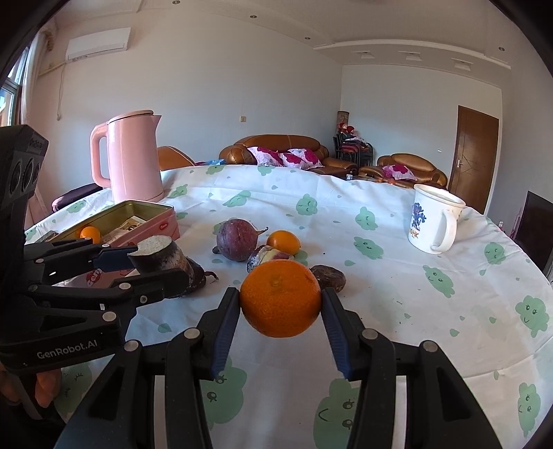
what is distance of the orange at (280, 297) to the camera
(A) 103 millimeters
(B) 163 millimeters
A

need distance point (210, 143) to the orange at (280, 297)
(A) 4884 millimeters
(B) 2881 millimeters
B

What's the length of the vector from point (209, 116) to point (313, 202)?
(A) 2632 millimeters
(B) 1758 millimeters
A

Point (444, 271) is it farther from camera than point (458, 246)?
(A) Yes
(B) No
B

Tell me the distance from the camera to point (210, 143).
(A) 1651 millimeters
(B) 3836 millimeters
(C) 1083 millimeters
(D) 2517 millimeters
D

